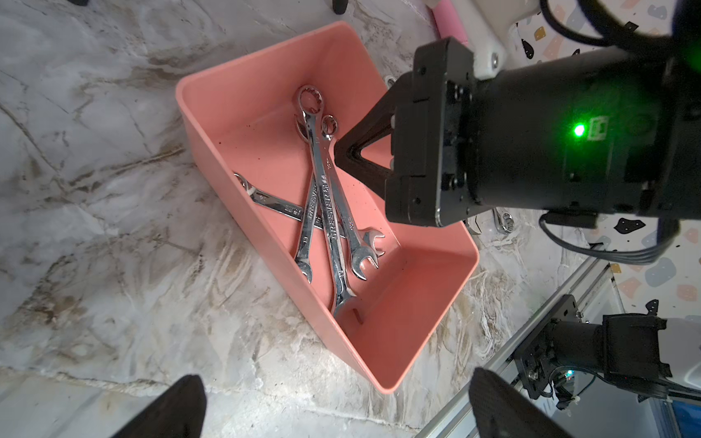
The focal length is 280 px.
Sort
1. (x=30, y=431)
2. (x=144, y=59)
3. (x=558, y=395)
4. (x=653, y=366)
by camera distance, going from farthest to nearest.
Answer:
(x=558, y=395)
(x=653, y=366)
(x=144, y=59)
(x=30, y=431)

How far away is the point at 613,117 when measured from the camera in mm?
87

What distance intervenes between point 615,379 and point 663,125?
17.38 inches

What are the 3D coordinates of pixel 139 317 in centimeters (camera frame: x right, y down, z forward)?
(-15.1, 6.6, 18.9)

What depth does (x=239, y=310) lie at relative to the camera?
225 millimetres

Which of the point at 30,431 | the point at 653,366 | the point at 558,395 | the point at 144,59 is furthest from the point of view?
the point at 558,395

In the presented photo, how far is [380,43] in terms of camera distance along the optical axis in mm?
368

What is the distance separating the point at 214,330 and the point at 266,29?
0.27 meters

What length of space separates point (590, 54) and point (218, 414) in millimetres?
285

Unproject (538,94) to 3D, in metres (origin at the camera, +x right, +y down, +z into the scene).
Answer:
(0.065, -0.040, 0.100)

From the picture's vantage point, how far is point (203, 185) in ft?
0.74

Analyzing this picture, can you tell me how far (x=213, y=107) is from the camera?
0.19 m

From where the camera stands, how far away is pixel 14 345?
0.15 metres

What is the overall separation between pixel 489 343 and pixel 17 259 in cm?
47.3

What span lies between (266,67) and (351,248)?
165 millimetres

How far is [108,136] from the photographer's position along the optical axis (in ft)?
0.65

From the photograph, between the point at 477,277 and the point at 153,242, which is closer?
the point at 153,242

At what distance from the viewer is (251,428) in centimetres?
21.4

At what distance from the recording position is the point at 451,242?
27.5 cm

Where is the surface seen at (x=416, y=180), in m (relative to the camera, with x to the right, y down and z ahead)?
(0.027, -0.014, 0.115)

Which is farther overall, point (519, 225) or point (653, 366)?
point (519, 225)

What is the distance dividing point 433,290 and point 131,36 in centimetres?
32.4
